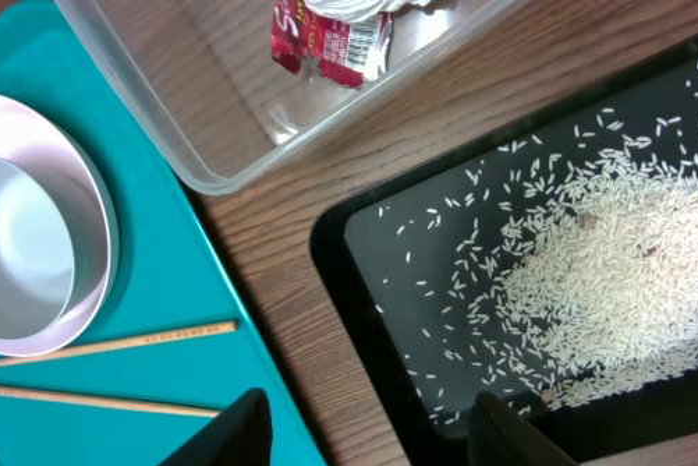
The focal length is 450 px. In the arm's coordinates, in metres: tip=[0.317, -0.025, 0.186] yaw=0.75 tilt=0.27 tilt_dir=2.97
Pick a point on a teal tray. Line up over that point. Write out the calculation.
Teal tray: pixel (45, 451)
Spot straight below the gripper: (421, 241)
Offset right in the picture ≈ -0.308 m
Offset up in the picture ≈ -0.191 m
Picture right, in the arm's axes = (cos(yaw), sin(yaw)) = (cos(0.75), sin(0.75)) = (0.732, 0.682)
Picture up, in the arm's axes = (-sin(yaw), cos(yaw)) = (-0.682, 0.732)
Move = offset right × picture right + offset up × picture up = -0.308 × (0.732, 0.682) + (-0.191) × (-0.682, 0.732) = (-0.095, -0.350) m
Goal = tip + move = (0.317, -0.025) + (-0.095, -0.350) = (0.222, -0.375) m
Length of the move = √((-0.095)² + (-0.350)²) = 0.363 m
Lined up to begin with (within 0.02 m)? 0.363 ≥ 0.02, so no
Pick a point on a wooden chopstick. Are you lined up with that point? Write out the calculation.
Wooden chopstick: pixel (219, 328)
Spot straight below the gripper: (421, 241)
Offset right in the picture ≈ -0.139 m
Offset up in the picture ≈ -0.067 m
Picture right, in the arm's axes = (cos(yaw), sin(yaw)) = (cos(0.75), sin(0.75)) = (0.732, 0.682)
Picture up, in the arm's axes = (-sin(yaw), cos(yaw)) = (-0.682, 0.732)
Move = offset right × picture right + offset up × picture up = -0.139 × (0.732, 0.682) + (-0.067) × (-0.682, 0.732) = (-0.056, -0.144) m
Goal = tip + move = (0.317, -0.025) + (-0.056, -0.144) = (0.261, -0.169) m
Length of the move = √((-0.056)² + (-0.144)²) = 0.155 m
Lined up (within 0.02 m)? 0.155 ≥ 0.02, so no
